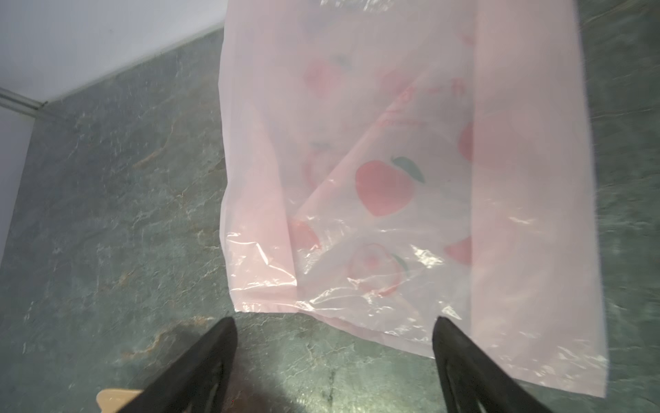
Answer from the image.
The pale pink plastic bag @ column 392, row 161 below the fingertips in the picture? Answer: no
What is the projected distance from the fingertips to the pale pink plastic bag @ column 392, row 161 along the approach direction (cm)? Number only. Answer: 16.8
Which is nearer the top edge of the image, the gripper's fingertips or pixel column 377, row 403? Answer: the gripper's fingertips
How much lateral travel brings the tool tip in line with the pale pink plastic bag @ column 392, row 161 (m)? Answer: 0.062 right
